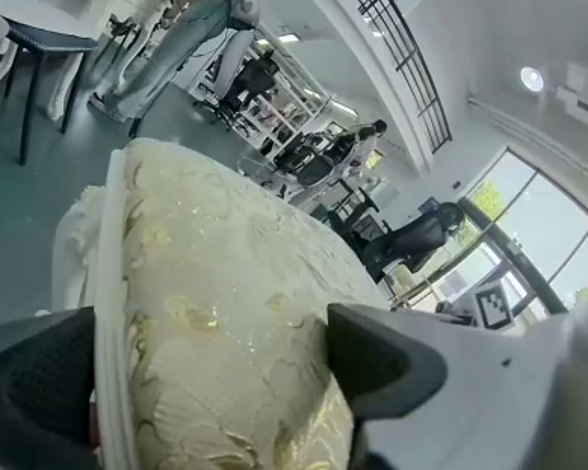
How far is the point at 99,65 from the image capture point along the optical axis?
43.38 inches

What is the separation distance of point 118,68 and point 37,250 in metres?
1.655

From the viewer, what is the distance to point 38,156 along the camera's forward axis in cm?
44.0

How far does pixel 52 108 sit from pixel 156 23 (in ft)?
3.278

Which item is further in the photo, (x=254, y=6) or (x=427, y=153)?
(x=427, y=153)

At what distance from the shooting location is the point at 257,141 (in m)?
3.975

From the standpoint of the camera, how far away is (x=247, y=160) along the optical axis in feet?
8.986

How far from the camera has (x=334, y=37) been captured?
3.165m

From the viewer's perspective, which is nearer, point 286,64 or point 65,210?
point 65,210

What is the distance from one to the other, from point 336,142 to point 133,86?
90.40 inches

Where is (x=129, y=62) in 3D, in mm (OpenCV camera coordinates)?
(-1169, -1309, 1113)

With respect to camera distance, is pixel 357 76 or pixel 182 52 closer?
pixel 182 52

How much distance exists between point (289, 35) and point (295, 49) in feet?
1.566

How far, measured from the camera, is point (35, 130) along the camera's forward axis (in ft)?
1.475

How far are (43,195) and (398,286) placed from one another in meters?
5.955

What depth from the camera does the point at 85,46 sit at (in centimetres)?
36.5

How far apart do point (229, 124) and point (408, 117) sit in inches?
149.76

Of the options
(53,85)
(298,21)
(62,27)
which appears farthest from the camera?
(298,21)

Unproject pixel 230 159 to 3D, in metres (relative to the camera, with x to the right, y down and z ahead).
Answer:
(-0.633, -0.782, 2.221)

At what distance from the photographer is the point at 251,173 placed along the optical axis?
98.28 inches

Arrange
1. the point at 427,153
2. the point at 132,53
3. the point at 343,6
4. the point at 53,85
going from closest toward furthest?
the point at 53,85
the point at 132,53
the point at 343,6
the point at 427,153

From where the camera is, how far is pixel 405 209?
17.831 feet

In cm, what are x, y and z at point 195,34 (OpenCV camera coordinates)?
(-42.9, -101.9, 81.2)
